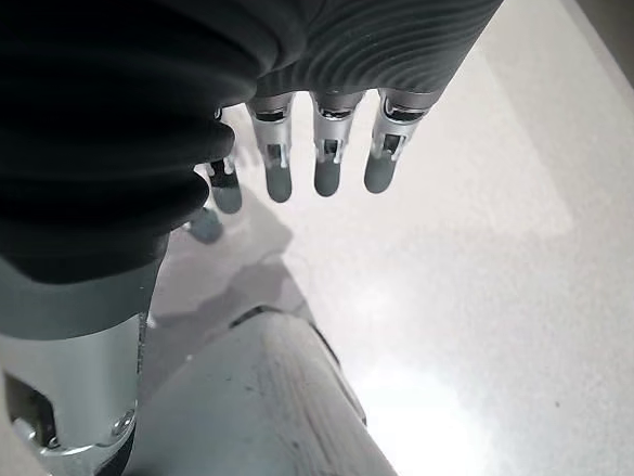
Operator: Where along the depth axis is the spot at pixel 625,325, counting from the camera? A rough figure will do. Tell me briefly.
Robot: Maybe 546 millimetres.
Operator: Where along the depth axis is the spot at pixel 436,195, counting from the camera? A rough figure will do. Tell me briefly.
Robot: It's roughly 603 millimetres from the lens.
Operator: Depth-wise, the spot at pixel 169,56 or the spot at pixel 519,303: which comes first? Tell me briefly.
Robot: Closer: the spot at pixel 169,56
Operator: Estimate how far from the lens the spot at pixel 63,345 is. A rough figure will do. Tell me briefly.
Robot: It's about 59 millimetres away.
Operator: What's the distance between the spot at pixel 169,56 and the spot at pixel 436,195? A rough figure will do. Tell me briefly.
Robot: Around 603 millimetres, point to point.
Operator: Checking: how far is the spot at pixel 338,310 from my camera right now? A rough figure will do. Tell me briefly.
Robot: About 579 millimetres from the camera.
